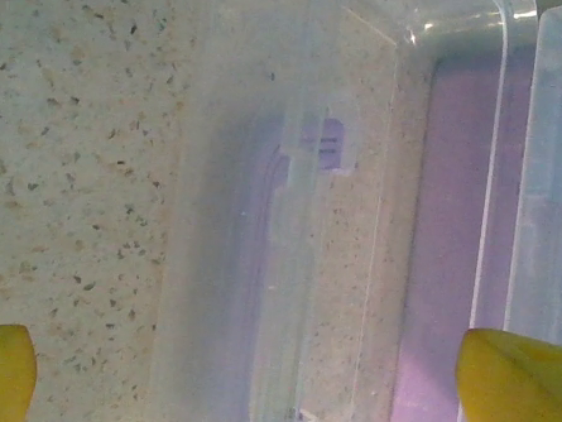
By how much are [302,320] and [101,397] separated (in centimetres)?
9.1

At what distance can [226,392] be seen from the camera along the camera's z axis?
0.585 feet

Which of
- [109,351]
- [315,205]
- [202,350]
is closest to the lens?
[109,351]

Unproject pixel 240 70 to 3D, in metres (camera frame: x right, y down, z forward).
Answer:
(-0.014, -0.048, 0.163)

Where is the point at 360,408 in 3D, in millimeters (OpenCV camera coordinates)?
(39, 97, 254)

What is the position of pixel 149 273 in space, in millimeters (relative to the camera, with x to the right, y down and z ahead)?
(-39, 19, 146)

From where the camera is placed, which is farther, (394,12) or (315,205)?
(394,12)

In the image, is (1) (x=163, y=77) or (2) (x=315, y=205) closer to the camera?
(1) (x=163, y=77)

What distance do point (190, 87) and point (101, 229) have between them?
51 mm

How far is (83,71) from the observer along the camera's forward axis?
0.122m

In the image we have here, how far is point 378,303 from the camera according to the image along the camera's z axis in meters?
0.254

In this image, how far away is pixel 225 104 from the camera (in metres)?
0.160

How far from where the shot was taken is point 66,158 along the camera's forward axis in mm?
122

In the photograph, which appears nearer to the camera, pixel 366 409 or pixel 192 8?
pixel 192 8

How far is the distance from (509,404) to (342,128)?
147 mm

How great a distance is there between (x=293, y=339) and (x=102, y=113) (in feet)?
0.398

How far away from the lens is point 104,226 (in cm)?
13.3

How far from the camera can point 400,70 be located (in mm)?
245

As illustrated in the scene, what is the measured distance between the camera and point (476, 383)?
0.303 ft

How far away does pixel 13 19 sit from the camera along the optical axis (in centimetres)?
10.7

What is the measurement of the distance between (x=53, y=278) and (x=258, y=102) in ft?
0.293

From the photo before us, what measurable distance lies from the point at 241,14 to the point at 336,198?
8.9 centimetres

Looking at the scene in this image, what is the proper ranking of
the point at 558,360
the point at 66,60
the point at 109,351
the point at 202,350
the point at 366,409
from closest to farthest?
the point at 558,360 < the point at 66,60 < the point at 109,351 < the point at 202,350 < the point at 366,409
